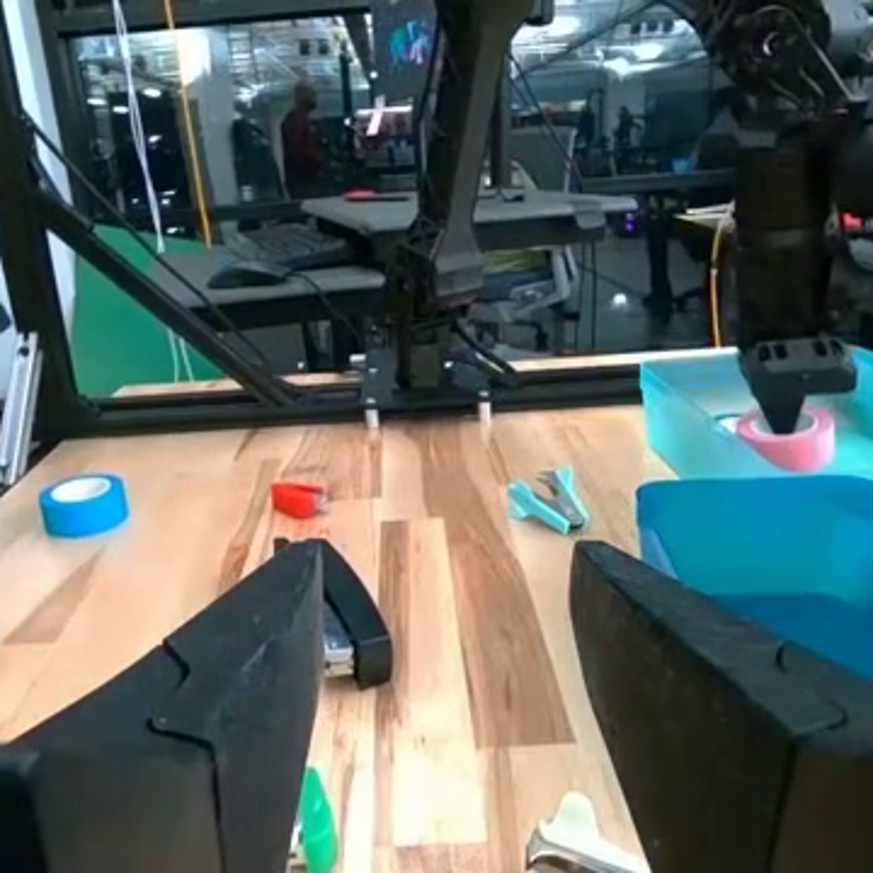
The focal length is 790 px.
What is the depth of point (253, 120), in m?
3.423
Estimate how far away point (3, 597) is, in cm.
49.3
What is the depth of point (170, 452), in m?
0.722
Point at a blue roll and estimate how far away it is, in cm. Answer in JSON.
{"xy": [86, 498], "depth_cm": 56.2}
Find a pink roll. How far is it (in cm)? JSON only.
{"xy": [801, 449], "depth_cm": 54.1}
